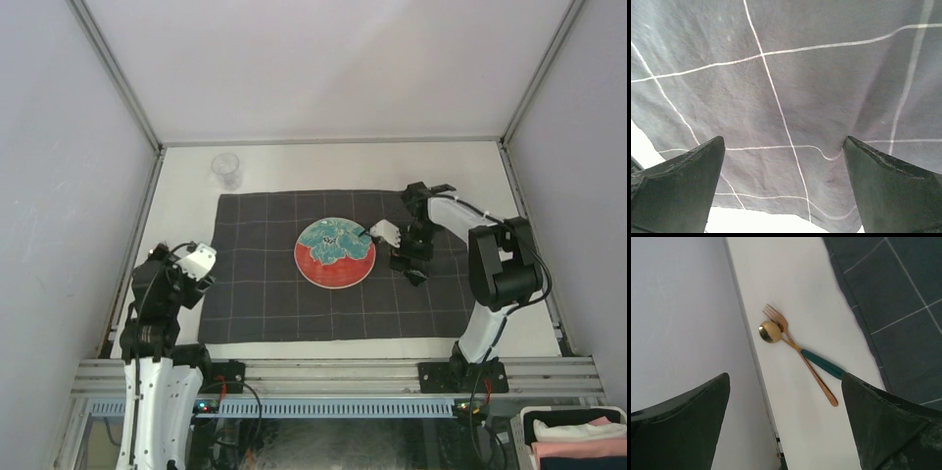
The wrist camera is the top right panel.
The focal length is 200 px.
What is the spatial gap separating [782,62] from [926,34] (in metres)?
0.085

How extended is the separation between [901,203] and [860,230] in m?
0.214

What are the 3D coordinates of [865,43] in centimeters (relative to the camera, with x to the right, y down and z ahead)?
(4.7, -4.4, 11.9)

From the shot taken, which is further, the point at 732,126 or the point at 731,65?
the point at 732,126

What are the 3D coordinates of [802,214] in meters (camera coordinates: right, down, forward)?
(0.022, 0.131, 0.267)

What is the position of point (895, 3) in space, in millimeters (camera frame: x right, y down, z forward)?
(57, -59, 104)

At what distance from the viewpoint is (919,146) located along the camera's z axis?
15.9cm

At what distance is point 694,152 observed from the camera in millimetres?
108

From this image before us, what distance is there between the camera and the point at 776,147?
193 mm

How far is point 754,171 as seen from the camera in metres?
0.225

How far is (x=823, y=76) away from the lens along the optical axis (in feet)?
0.452

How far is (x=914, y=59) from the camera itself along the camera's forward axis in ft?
0.389

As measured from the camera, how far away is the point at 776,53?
13.4 cm

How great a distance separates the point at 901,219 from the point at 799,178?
0.146 meters

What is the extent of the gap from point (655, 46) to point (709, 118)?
2.79 inches

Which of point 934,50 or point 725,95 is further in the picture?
point 725,95

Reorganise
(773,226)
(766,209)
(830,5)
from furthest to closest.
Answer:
(773,226)
(766,209)
(830,5)

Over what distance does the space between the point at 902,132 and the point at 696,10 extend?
17.0cm

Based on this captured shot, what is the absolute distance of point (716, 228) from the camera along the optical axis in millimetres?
371

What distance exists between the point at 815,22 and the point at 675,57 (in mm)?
108

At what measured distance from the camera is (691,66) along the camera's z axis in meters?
0.153

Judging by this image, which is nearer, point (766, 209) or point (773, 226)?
point (766, 209)

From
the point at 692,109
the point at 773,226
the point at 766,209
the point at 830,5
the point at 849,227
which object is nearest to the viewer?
the point at 830,5
